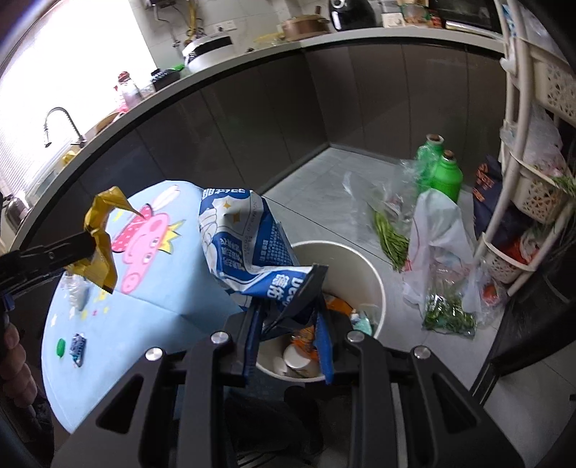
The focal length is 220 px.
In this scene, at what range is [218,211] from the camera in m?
0.123

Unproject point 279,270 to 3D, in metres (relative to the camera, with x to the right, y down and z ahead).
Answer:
(-0.004, 0.014, 0.102)

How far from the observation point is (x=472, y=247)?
0.536 meters

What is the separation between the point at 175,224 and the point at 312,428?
62.0 centimetres

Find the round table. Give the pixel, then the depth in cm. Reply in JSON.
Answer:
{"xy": [144, 313], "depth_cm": 19.6}

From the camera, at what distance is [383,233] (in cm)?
81.6

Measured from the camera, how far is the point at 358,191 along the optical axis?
2.608ft

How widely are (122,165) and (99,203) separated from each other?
0.894m

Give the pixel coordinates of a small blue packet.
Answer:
[77,346]

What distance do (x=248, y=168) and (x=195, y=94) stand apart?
49.5cm

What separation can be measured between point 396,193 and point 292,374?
703mm

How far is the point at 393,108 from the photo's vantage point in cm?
88.7

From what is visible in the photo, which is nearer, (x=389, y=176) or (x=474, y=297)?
(x=474, y=297)

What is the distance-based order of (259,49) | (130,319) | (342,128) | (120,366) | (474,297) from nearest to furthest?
1. (120,366)
2. (130,319)
3. (474,297)
4. (259,49)
5. (342,128)

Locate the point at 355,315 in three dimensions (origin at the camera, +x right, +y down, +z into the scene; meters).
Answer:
(0.104, 0.119, 0.319)

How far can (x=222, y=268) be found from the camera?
10.9 cm

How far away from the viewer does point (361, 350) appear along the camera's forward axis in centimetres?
6.9

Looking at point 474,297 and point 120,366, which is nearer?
point 120,366

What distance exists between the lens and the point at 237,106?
93.0cm
